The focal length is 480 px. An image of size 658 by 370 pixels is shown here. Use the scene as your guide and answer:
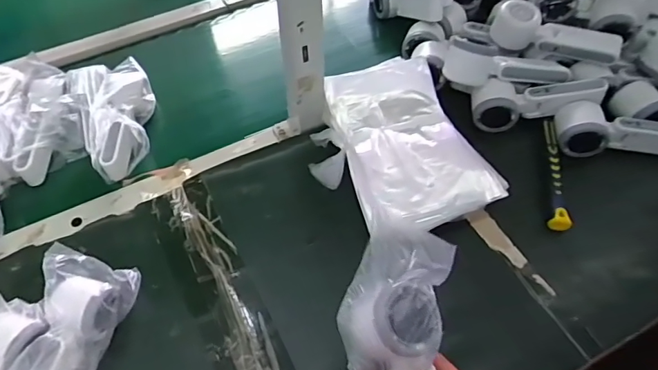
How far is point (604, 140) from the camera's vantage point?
613mm

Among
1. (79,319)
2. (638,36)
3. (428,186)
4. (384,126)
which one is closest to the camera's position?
(79,319)

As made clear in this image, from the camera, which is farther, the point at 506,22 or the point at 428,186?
the point at 506,22

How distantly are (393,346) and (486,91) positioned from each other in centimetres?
40.4

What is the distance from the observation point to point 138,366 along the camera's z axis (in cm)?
51.1

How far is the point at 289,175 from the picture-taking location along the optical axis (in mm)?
610

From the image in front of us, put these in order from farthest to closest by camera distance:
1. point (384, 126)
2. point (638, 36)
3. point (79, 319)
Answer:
point (638, 36) → point (384, 126) → point (79, 319)

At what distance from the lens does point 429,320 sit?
1.280 feet

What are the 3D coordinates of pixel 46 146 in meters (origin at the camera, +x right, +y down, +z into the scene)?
(-0.381, -0.051, 0.627)

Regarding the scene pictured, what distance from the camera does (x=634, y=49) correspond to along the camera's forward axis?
66.9 cm

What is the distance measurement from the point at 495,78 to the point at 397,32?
0.231 m

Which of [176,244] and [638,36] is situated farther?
[638,36]

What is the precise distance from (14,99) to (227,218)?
0.346 meters

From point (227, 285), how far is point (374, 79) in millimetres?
322

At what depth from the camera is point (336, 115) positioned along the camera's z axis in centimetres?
60.6

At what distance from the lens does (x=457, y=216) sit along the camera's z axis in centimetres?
55.7

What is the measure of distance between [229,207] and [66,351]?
0.232 meters

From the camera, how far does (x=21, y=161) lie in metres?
0.601

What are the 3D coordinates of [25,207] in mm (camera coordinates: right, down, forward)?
(-432, 31, 662)

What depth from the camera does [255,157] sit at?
63.8 centimetres

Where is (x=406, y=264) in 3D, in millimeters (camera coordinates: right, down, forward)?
(66, 68, 414)

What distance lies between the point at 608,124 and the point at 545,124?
71mm

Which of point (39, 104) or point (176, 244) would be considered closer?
point (176, 244)
